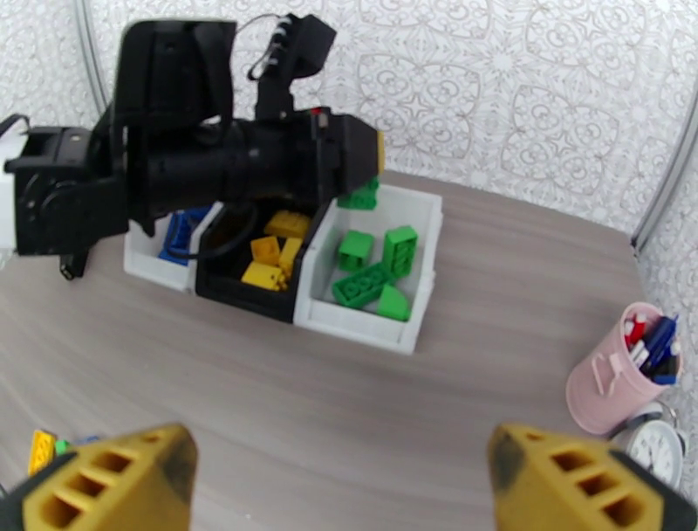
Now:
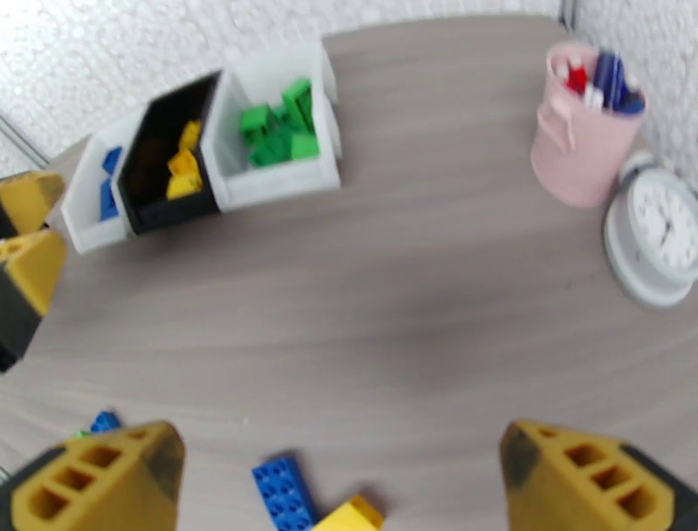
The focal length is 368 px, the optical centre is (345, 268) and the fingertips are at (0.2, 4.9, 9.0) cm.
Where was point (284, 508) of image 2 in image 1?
out of view
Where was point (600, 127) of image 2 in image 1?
[637, 384]
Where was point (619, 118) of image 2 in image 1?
[654, 382]
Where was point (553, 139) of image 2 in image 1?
[596, 380]
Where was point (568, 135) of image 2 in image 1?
[610, 384]
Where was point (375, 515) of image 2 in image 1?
out of view
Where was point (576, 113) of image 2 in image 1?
[625, 371]
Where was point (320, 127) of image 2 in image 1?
[421, 299]
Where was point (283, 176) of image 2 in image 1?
[367, 323]
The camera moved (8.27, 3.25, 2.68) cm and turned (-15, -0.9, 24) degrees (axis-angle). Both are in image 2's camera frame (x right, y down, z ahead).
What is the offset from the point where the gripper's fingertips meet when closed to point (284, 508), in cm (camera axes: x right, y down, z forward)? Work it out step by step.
In image 1: out of view, so can't triangulate
Depth by eye: about 22.0 cm
Right of the camera: about -4.4 cm
Down from the camera: about 17.6 cm
From the fingertips = (right, down, depth) - fingertips = (-4.4, 17.6, 22.0) - (0.2, 4.9, 9.0) = (-4.6, 12.7, 13.0) cm
Between the fingers? no
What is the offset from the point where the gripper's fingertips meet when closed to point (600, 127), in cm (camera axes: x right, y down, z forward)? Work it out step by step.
In image 1: (637, 384)
Lens distortion: too large to triangulate
Depth by eye: about 19.3 cm
Right of the camera: about 18.2 cm
Down from the camera: about -10.0 cm
From the fingertips = (right, down, depth) - fingertips = (18.2, -10.0, 19.3) - (0.2, 4.9, 9.0) = (18.0, -14.9, 10.3) cm
Between the fingers? no
